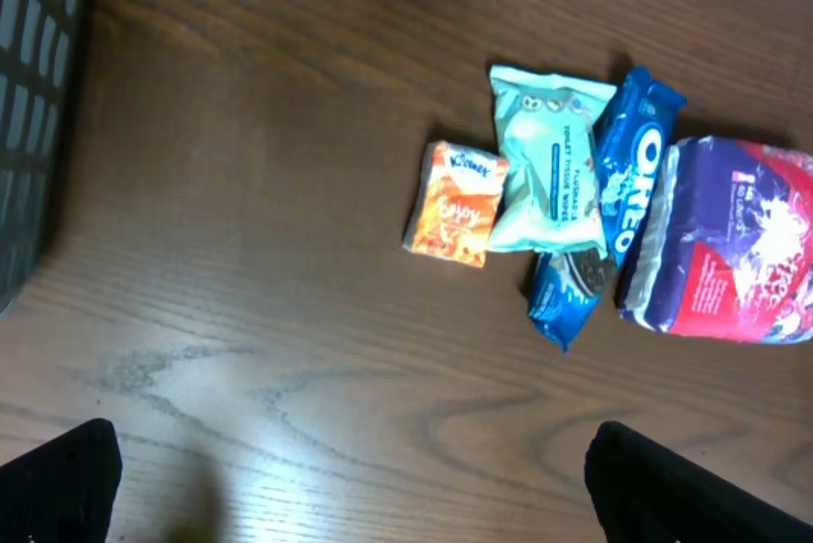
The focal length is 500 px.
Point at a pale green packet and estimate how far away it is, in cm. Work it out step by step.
Position in the image: (550, 105)
Endpoints: (545, 252), (553, 75)
Apparent size = √((553 - 545)² + (252 - 75)²) = 177 px
True size ≈ 11.8 cm
Distance = focal length · true size / apparent size = 500 · 11.8 / 177 = 33.3 cm
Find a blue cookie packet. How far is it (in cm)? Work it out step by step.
Position in the image: (575, 274)
Endpoints: (548, 336), (660, 82)
Apparent size = √((660 - 548)² + (336 - 82)²) = 278 px
True size ≈ 18.8 cm
Distance = focal length · true size / apparent size = 500 · 18.8 / 278 = 33.8 cm
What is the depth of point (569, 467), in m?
0.39
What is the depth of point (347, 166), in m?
0.33
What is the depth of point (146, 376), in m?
0.33
